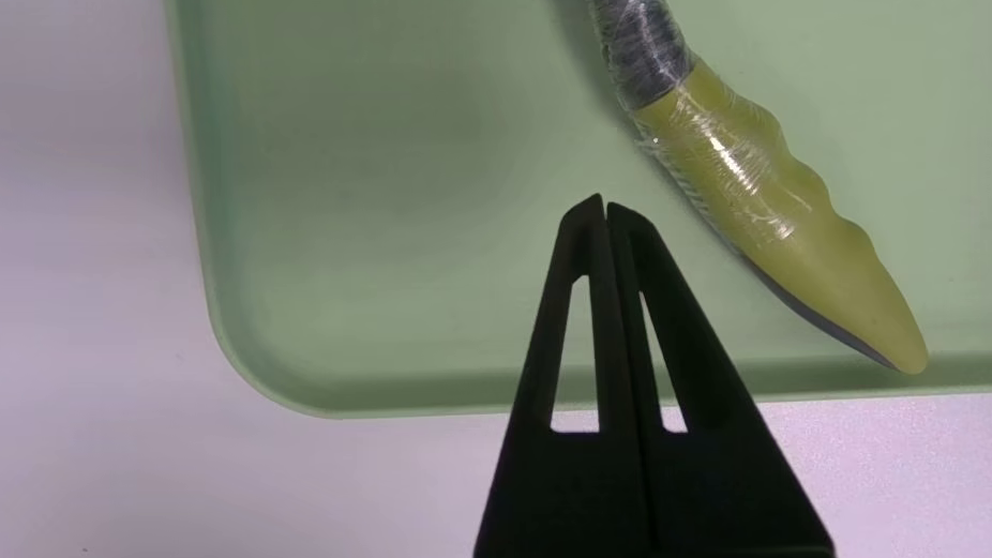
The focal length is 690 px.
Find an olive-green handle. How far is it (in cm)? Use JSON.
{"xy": [712, 135], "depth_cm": 16.5}
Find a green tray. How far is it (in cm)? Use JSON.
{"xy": [964, 6], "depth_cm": 19.0}
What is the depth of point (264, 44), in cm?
18.1
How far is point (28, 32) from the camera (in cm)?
17.7
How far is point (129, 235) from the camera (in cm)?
19.3
